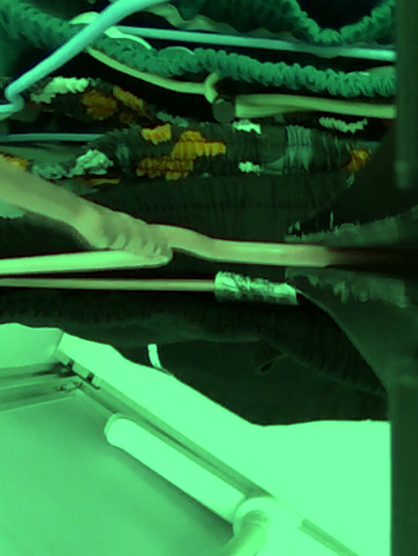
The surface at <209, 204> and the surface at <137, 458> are 17.4 inches apart.
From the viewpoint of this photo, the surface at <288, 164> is 7.8 inches away.
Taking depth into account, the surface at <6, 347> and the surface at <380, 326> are 20.7 inches apart.
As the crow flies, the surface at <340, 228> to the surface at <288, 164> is 4.0 inches.
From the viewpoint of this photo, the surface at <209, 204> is 7.3 inches away.
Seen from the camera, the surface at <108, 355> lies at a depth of 23.2 inches.
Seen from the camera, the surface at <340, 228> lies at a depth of 4.0 inches.
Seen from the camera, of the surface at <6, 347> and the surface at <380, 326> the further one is the surface at <6, 347>.
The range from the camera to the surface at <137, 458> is 22.3 inches.
